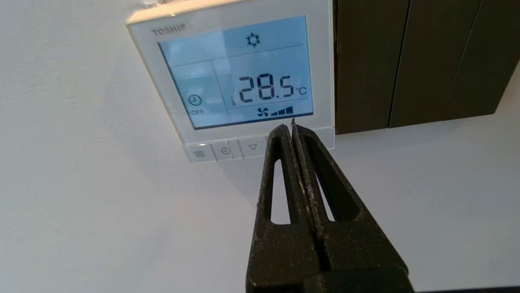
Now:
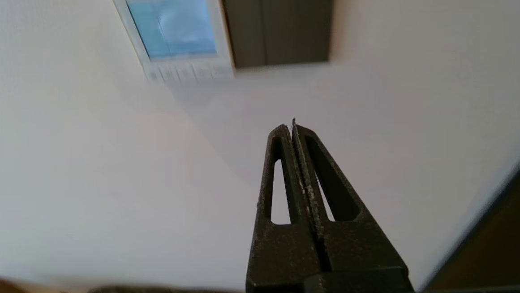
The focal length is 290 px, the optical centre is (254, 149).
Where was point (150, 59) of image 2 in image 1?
[196, 132]
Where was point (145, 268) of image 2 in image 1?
out of view
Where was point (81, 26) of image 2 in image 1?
[82, 89]
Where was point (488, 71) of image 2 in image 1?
out of view
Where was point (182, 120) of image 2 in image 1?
[238, 208]
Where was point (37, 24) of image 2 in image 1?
[14, 92]
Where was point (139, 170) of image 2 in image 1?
[173, 272]
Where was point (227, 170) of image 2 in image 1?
hidden
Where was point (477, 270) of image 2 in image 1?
out of view
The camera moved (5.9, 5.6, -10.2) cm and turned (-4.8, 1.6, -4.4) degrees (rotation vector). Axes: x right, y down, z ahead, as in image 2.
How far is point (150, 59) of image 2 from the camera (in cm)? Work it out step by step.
Same point in image 1: (196, 132)
Lens distortion: small
With the camera's turn undone = (196, 132) rotated by (4.8, -1.6, 4.4) degrees = (189, 102)
Shift in y = 102 - 59 = 43 px
Pixels from centre = 102 - 149 = -47 px
Depth = (focal length · move down - pixels from centre · move ahead) / shift = (290 · 5.6 - (-47) · (-10.2)) / 43 = (1624 - 479.4) / 43 = 1144.6 / 43 = 26.6 cm
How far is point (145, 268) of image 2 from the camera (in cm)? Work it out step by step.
Same point in image 1: out of view, so can't triangulate
Depth by eye ≈ 54.9 cm
